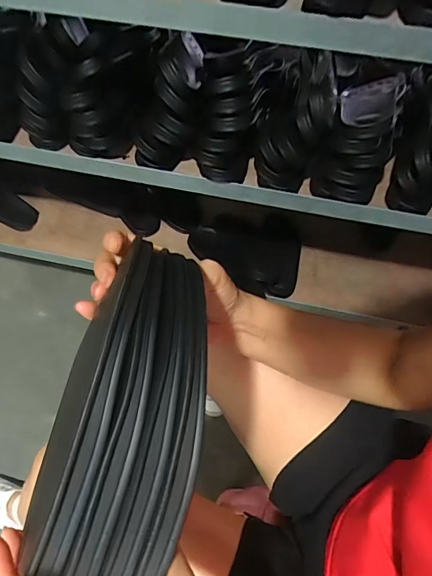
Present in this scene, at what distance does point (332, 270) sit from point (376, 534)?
0.68 meters

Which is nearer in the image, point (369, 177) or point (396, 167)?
point (369, 177)

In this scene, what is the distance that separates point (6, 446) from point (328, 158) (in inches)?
32.86

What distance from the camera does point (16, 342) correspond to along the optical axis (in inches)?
36.17

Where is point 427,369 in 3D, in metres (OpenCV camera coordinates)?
(0.193, 0.083, 0.394)

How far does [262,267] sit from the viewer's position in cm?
98.0

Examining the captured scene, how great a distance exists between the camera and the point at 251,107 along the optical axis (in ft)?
2.14

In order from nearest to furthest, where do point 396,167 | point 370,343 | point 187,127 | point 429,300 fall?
point 370,343
point 187,127
point 396,167
point 429,300

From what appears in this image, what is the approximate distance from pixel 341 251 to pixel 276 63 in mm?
424

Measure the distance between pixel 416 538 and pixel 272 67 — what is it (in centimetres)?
74.1

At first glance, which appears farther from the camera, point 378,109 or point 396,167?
point 396,167

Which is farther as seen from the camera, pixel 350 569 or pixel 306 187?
pixel 306 187

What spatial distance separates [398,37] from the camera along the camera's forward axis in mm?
528

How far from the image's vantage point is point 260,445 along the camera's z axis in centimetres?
49.8

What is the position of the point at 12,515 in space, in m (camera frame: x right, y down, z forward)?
(-0.382, 0.429, 0.637)

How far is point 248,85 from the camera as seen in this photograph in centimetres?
64.0

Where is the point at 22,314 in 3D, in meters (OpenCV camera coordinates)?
(-0.508, 0.076, 0.976)

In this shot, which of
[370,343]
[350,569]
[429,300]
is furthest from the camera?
[429,300]

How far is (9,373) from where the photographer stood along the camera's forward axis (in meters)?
0.87

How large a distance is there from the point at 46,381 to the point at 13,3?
0.68 m

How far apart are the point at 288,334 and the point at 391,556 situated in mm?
207

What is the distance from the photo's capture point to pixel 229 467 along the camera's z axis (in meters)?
0.88

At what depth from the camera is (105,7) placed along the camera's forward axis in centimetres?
51.1
